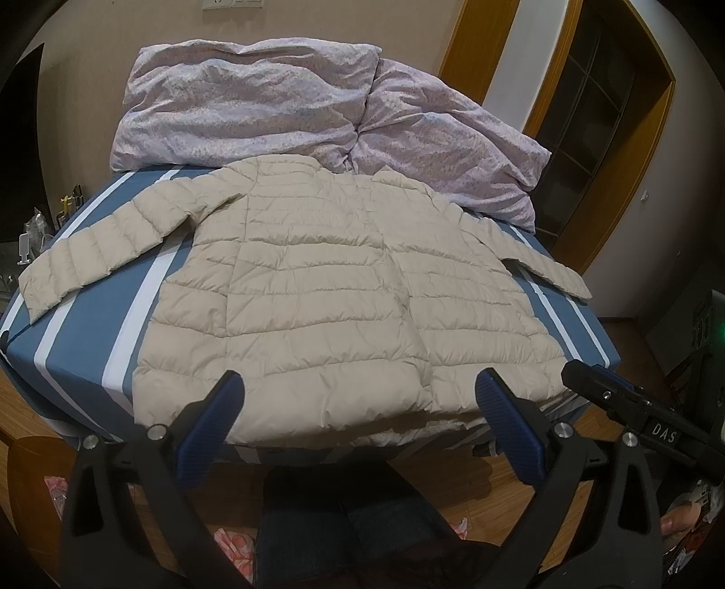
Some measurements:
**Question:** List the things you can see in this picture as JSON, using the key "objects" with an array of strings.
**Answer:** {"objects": ["beige quilted jacket", "blue and white striped cover", "lilac patterned bedding", "wooden frame with dark panes", "gripper fingers with blue pads", "wooden floor", "person's legs in dark trousers"]}

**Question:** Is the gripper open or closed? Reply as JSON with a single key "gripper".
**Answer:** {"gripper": "open"}

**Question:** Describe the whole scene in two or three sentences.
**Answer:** A beige quilted jacket is spread out flat with its sleeves stretched to the sides on a surface covered in blue and white striped fabric. Pale lilac patterned bedding is propped up behind it, and a wood-framed opening with dark panes is on the right. Two dark gripper fingers with blue pads reach in from the bottom of the view.

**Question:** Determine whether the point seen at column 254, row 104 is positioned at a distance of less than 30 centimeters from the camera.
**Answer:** nope

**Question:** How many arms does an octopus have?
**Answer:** An octopus has eight arms.

